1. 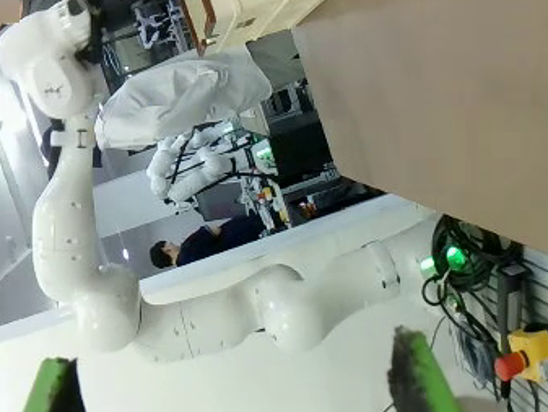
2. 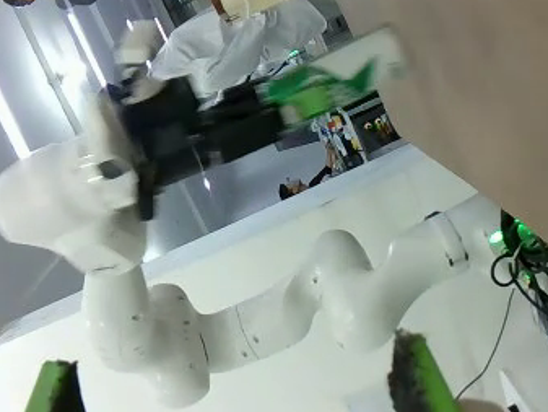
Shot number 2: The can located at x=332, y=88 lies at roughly 51.6 centimeters from the camera.
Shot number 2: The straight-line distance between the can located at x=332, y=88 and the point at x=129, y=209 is 22.6 centimeters.
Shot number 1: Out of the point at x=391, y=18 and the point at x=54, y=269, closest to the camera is the point at x=391, y=18.
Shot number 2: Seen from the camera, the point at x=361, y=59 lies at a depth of 51.1 centimeters.
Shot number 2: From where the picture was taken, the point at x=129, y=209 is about 55.4 centimeters away.
